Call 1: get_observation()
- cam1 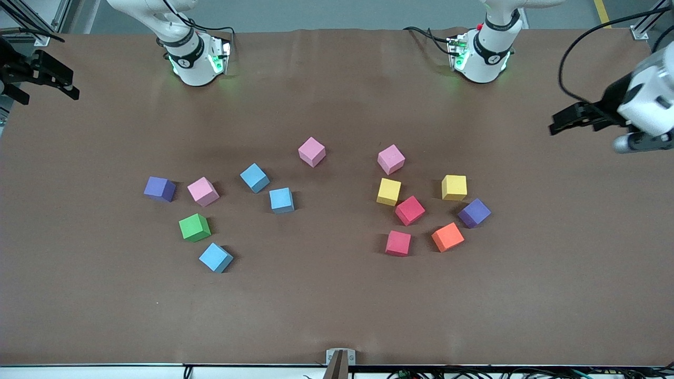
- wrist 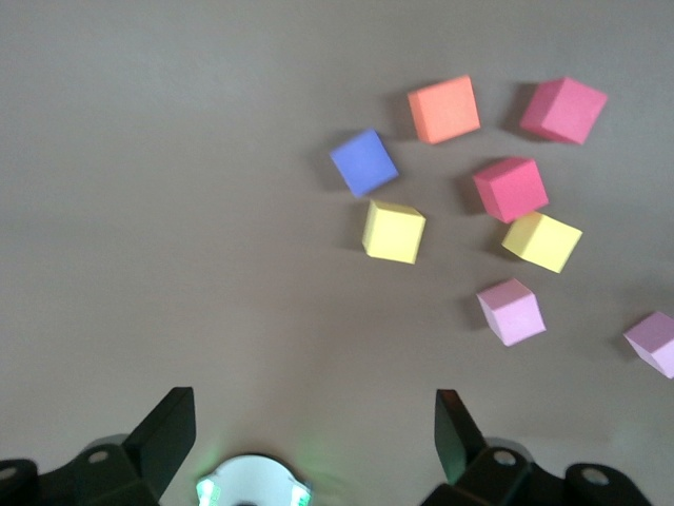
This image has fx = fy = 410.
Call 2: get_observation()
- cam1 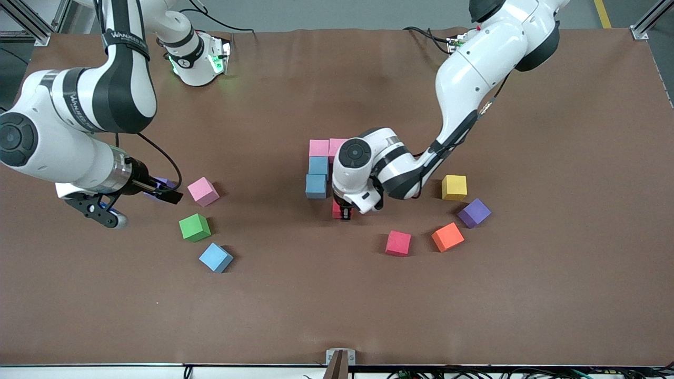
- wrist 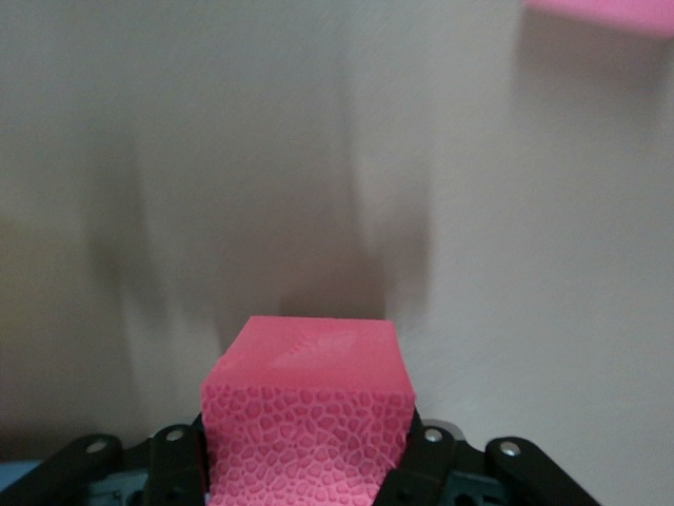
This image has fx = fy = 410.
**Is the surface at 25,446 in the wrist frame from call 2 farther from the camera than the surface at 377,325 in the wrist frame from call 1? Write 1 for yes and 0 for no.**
0

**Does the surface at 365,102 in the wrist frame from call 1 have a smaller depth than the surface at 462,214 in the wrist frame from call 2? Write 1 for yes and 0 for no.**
0

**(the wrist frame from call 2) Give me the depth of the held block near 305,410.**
11 centimetres

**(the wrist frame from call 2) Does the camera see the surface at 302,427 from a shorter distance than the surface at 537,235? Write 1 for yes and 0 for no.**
1

